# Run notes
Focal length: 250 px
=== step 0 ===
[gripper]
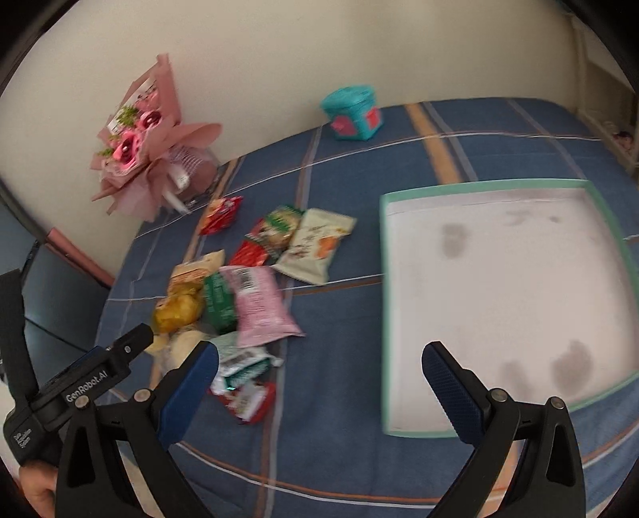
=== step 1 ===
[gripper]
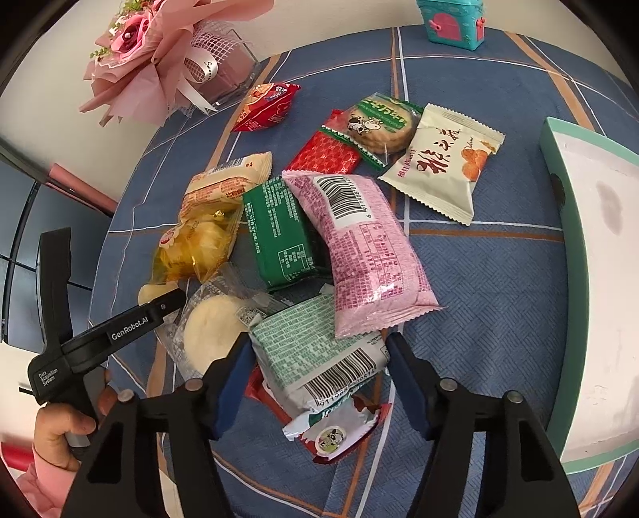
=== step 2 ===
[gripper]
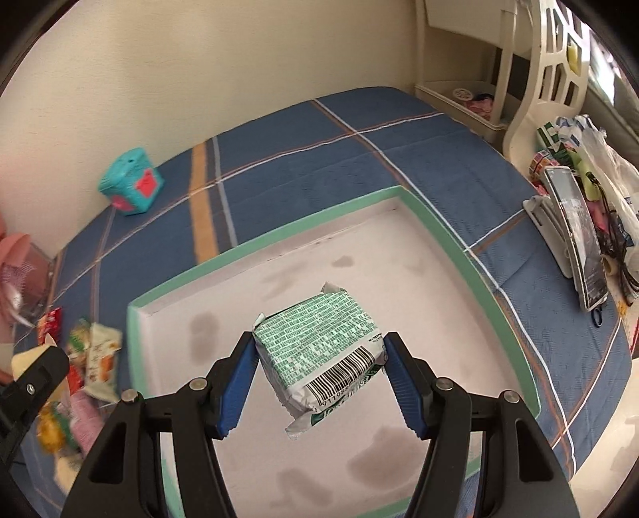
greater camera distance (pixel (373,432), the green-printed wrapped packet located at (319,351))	Pixel (373,432).
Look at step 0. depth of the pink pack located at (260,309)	23.0 cm.
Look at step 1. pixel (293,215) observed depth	15.0 cm.
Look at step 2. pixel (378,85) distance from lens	40.9 cm.
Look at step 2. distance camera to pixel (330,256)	22.0 cm.
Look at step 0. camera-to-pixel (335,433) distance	18.1 cm.
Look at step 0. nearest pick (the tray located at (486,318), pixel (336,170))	The tray located at (486,318).
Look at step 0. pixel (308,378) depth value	21.8 cm.
